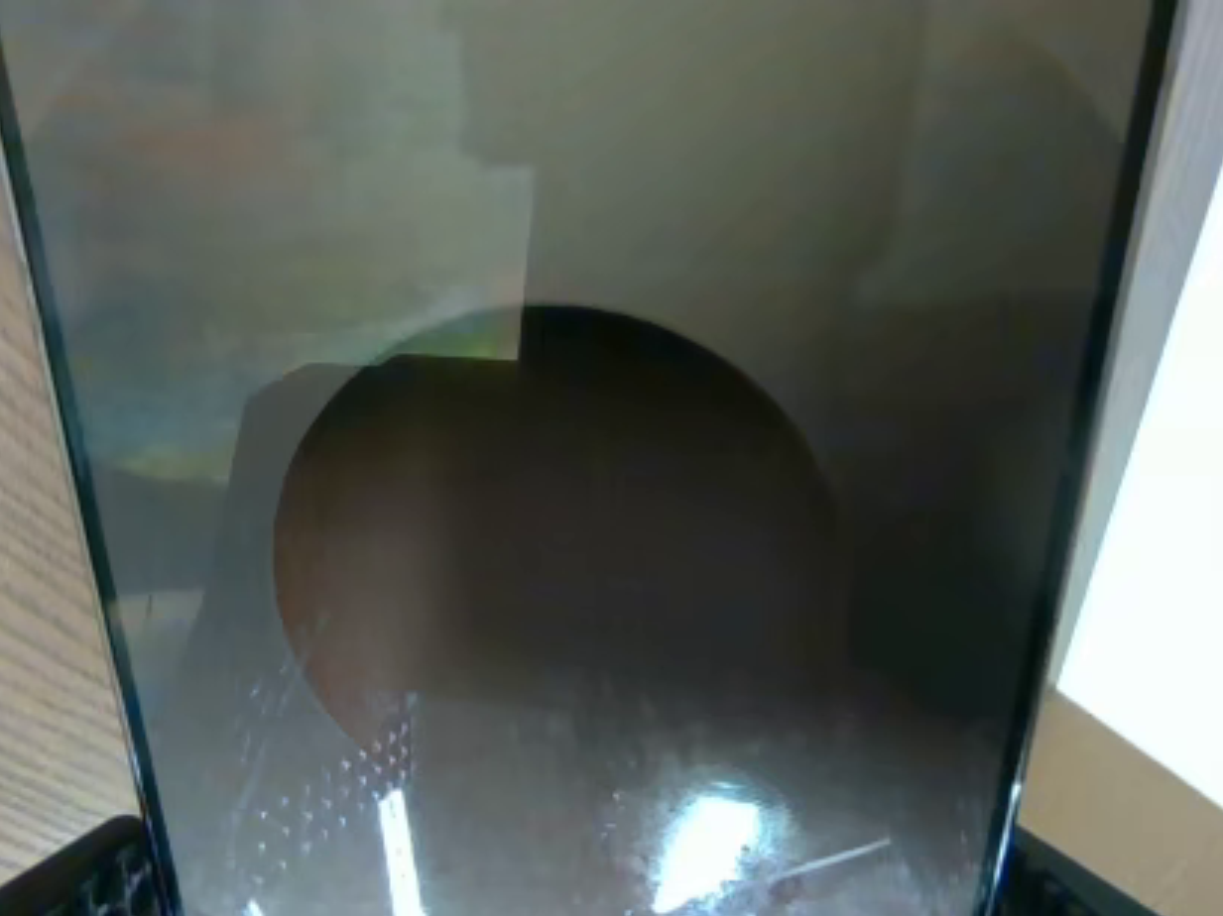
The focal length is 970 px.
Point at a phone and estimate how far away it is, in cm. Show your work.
Location: (578, 307)
Opposite edges: (90, 535), (1069, 535)
Size in the image = 1069 - 90 = 979 px
True size ~ 7.5 cm
Depth = focal length * true size / size in the image = 970 * 7.5 / 979 = 7.4 cm
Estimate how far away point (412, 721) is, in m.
0.08
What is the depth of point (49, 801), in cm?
21.0
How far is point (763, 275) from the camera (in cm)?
6.6
